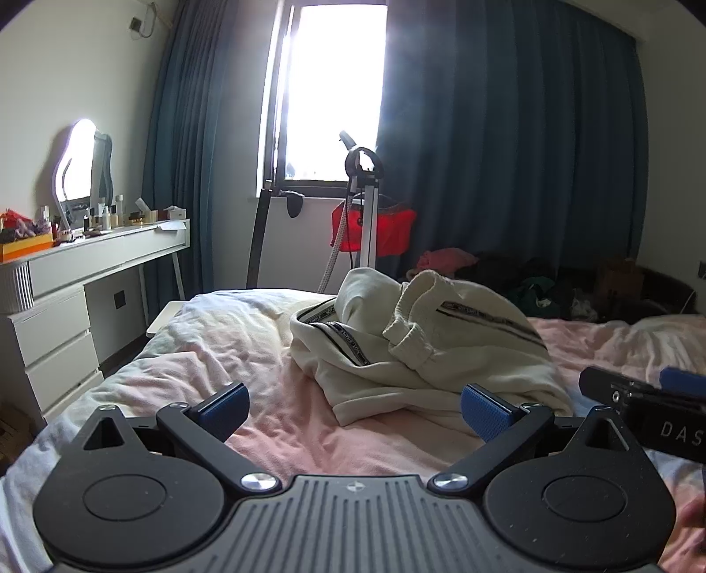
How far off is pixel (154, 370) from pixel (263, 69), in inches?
around 71.9 inches

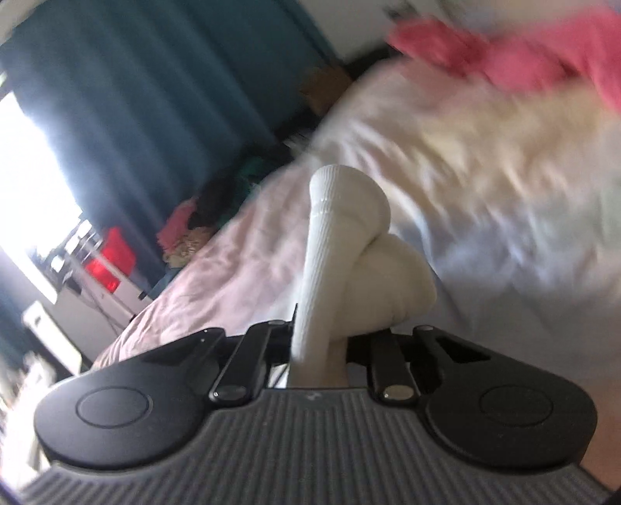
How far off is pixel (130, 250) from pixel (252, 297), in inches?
around 38.7 inches

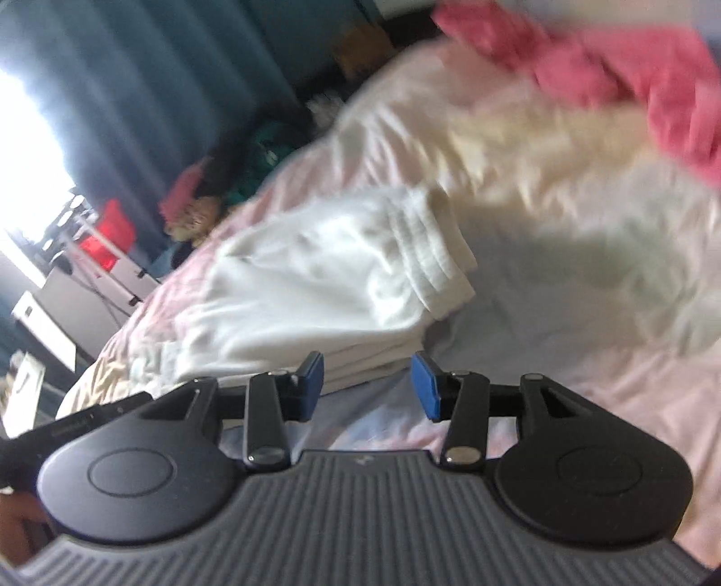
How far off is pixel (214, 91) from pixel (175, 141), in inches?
around 11.7 inches

